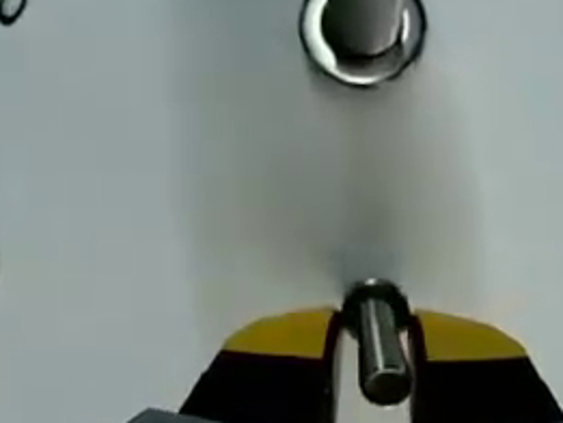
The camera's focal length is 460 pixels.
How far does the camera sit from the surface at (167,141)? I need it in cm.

About 14.4 cm.

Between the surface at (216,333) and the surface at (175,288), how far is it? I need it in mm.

About 19 mm.

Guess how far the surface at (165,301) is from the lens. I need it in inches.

About 5.8 in.

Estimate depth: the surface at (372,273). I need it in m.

About 0.136 m.

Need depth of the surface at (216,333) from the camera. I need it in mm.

About 145 mm.

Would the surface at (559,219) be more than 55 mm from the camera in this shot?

Yes.

